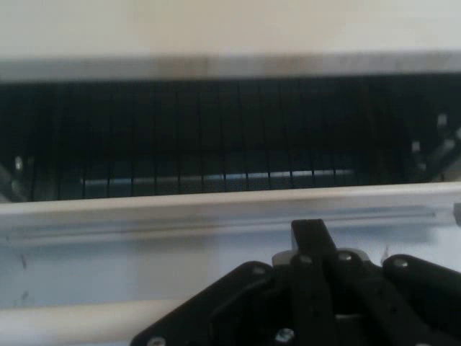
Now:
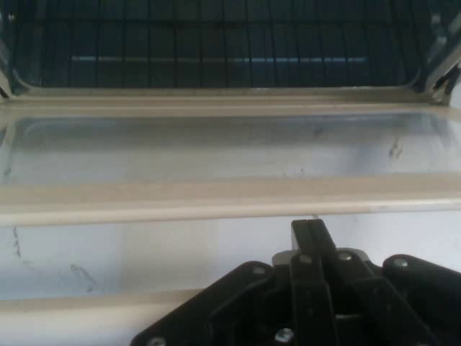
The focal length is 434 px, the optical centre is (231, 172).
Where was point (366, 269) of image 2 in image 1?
on the gripper
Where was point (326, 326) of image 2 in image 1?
on the gripper
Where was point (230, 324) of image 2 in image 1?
on the gripper
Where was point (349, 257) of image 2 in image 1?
on the gripper
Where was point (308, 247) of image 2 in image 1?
on the gripper
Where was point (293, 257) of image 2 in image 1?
on the gripper
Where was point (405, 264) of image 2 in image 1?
on the gripper
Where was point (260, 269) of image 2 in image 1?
on the gripper
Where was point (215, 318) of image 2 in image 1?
on the gripper
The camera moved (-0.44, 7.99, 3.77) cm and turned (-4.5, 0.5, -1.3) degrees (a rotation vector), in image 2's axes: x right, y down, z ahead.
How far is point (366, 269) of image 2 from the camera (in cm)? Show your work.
Same point in image 1: it moves with the camera, so can't triangulate
Depth ≈ 13.1 cm
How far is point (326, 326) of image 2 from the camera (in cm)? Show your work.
Same point in image 1: it moves with the camera, so can't triangulate
Depth ≈ 9.9 cm
